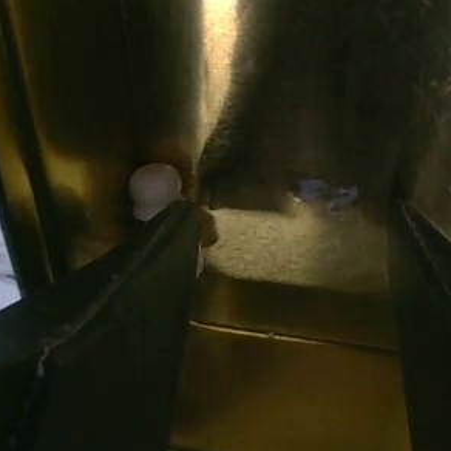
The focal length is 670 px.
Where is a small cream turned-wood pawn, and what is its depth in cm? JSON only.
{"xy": [156, 179], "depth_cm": 14.8}
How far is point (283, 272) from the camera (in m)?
0.166
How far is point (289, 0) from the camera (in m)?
0.131
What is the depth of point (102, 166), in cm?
13.7
